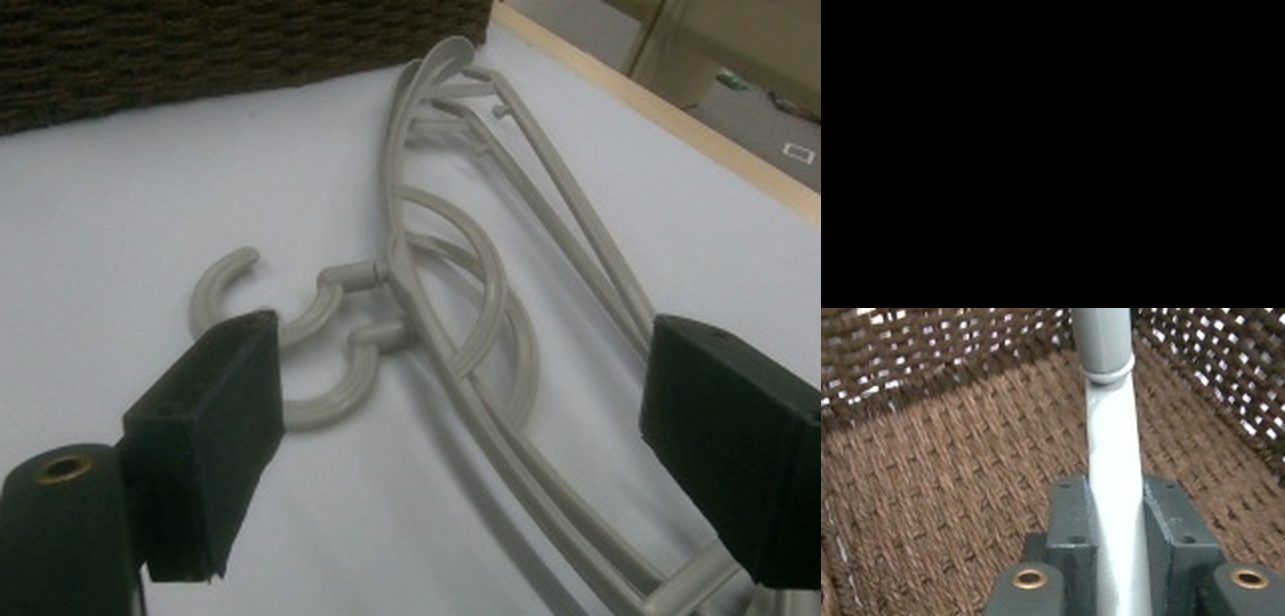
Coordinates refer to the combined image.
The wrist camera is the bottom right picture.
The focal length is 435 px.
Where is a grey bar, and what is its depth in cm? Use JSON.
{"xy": [1109, 440], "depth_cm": 11.5}
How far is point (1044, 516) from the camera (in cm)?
24.0
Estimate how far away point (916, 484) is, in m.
0.248
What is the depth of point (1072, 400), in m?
0.288
